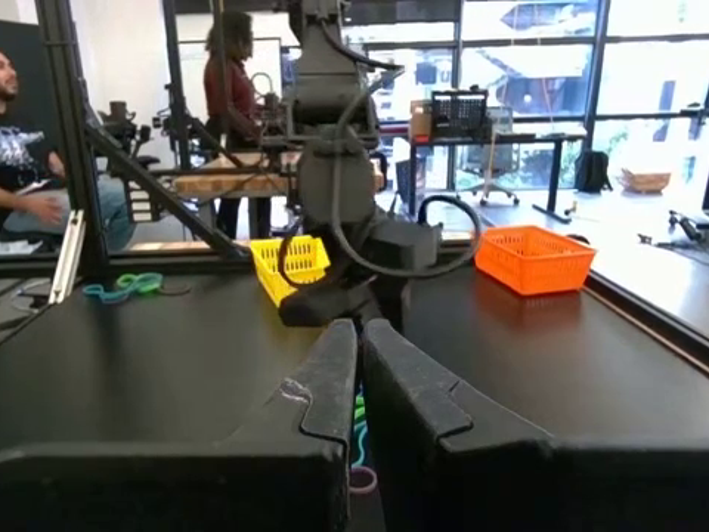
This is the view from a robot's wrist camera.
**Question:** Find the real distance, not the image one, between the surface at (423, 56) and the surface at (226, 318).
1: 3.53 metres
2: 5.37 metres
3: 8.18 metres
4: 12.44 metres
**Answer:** 1

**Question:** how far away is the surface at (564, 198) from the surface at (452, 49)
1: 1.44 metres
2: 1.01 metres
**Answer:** 1

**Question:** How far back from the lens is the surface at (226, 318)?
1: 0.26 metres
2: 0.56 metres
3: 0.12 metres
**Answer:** 2

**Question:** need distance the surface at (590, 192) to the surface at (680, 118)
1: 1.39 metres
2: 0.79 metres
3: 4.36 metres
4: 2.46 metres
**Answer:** 2

